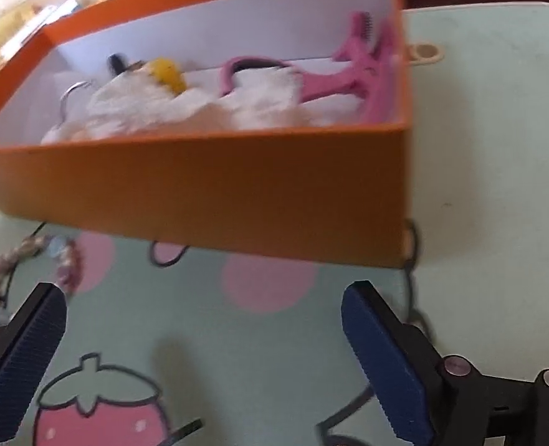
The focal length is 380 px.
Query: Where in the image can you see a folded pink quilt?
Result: I can't answer that: there isn't a folded pink quilt in the photo.
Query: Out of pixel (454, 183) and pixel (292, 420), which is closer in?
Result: pixel (292, 420)
